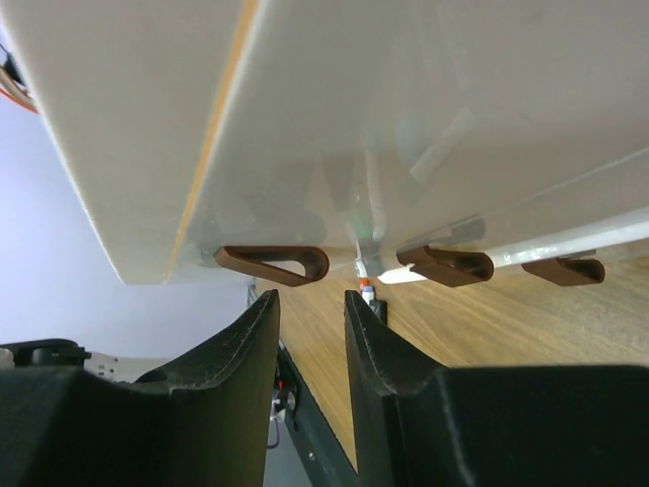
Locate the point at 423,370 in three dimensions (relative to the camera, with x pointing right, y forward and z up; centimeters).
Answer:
(1.8, 7.4, -2.3)

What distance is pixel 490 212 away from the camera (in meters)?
0.111

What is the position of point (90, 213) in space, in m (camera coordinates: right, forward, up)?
(-0.048, 0.080, 0.006)

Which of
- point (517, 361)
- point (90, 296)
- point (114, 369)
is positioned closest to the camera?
point (517, 361)

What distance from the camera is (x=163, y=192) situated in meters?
0.073

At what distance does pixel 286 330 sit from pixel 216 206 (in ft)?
2.237

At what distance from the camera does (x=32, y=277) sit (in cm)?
76.8

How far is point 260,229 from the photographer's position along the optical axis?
10.8 centimetres

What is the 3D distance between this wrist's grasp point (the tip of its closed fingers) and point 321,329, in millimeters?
454

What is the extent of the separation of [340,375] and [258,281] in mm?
457

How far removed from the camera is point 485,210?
109 mm

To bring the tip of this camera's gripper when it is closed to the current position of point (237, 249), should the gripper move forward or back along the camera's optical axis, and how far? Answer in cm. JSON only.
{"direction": "back", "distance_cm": 2.3}

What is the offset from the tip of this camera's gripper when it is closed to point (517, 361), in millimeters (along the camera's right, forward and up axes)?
(140, 128, -62)

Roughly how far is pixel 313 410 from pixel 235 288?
460 millimetres

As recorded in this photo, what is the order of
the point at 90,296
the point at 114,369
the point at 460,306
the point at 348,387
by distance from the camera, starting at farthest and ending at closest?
the point at 90,296
the point at 114,369
the point at 348,387
the point at 460,306

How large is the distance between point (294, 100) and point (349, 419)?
0.523 m

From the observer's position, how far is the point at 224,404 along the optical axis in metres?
0.066

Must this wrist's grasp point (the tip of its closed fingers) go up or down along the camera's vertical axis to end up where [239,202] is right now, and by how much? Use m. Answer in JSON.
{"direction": "up", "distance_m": 0.029}

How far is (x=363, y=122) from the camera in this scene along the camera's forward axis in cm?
5.7

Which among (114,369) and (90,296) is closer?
(114,369)

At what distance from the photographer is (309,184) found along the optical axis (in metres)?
0.078

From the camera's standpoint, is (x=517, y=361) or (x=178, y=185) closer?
(x=178, y=185)

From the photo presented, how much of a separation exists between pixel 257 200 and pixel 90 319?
3.036ft

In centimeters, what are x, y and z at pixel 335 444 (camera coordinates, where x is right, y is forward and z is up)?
(1.1, 54.9, -27.6)

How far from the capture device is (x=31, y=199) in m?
0.748

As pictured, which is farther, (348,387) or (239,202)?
(348,387)

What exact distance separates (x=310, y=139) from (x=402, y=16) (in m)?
0.024
